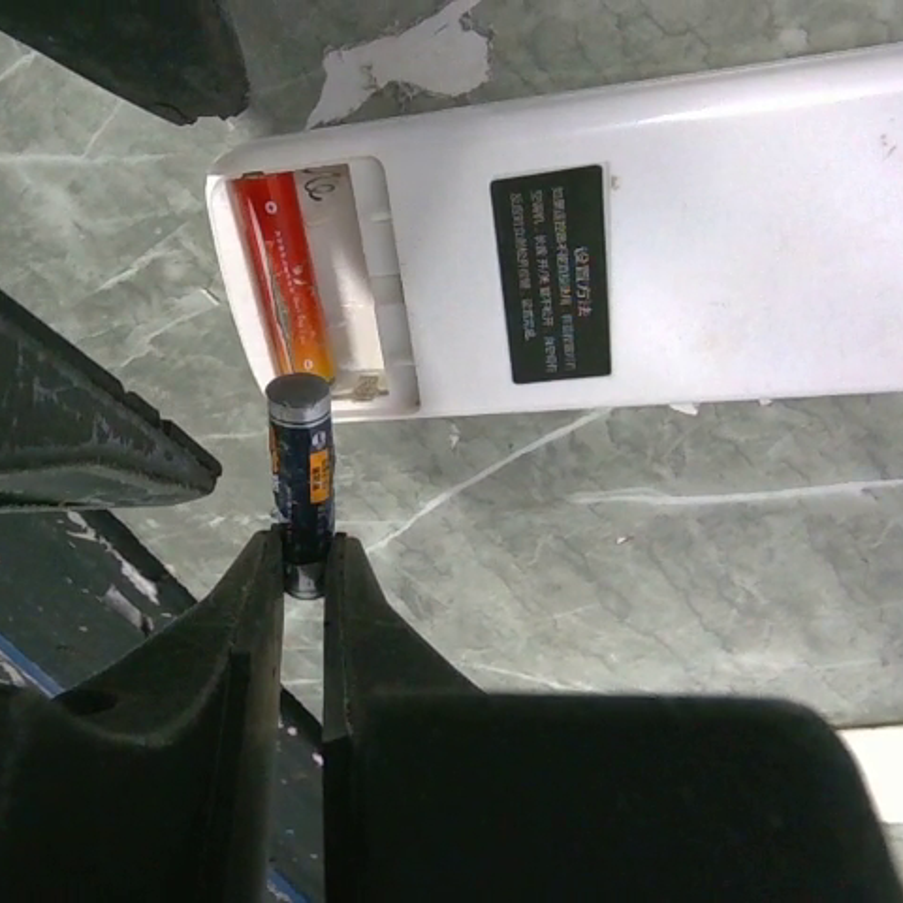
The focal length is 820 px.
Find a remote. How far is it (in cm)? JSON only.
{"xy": [751, 207], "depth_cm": 12.3}
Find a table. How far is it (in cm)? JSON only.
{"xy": [751, 565], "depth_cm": 18.2}
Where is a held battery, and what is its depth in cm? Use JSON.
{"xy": [300, 471], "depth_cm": 12.8}
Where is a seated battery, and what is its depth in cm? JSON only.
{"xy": [296, 264], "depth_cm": 14.7}
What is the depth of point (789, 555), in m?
0.179
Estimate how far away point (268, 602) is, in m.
0.109
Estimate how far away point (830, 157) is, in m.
0.117
